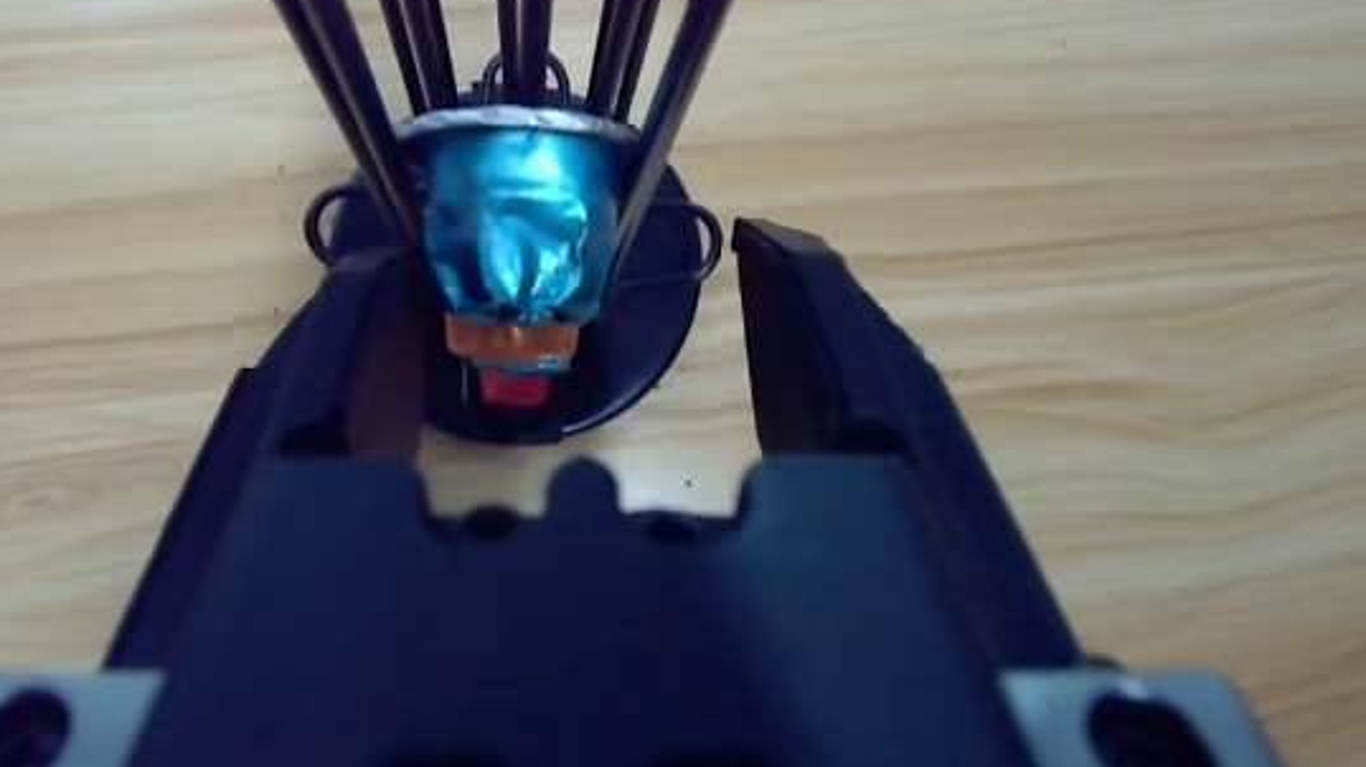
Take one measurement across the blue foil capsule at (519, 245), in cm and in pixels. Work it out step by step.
Actual size ~ 3.0 cm
Opposite edges: (519, 105), (519, 326)
Size in the image = 326 - 105 = 221 px
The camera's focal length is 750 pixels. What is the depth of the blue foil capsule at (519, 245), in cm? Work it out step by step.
Depth = focal length * actual size / size in the image = 750 * 3.0 / 221 = 10.2 cm
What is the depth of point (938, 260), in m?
0.242
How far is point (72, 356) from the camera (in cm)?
21.3
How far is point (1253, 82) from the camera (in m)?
0.269
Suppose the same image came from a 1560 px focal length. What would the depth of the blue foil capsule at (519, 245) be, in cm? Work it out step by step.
Depth = focal length * actual size / size in the image = 1560 * 3.0 / 221 = 21.2 cm
